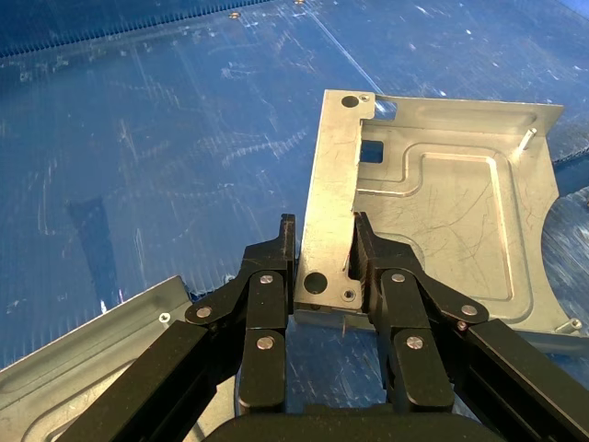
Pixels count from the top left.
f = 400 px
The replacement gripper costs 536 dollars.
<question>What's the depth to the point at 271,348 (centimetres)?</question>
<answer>I'd say 9.1 cm.</answer>
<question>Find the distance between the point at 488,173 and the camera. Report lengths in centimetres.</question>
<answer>Close to 19.9 cm.</answer>
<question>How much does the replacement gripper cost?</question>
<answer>The replacement gripper costs 536 dollars.</answer>
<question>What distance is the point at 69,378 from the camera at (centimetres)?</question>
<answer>Looks like 13.7 cm.</answer>
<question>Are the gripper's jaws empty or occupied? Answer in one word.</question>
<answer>occupied</answer>
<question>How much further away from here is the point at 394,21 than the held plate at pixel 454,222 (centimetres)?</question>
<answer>The point at 394,21 is 11.1 cm farther back.</answer>
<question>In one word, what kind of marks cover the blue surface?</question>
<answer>scratches</answer>
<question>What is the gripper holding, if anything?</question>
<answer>a metal plate</answer>
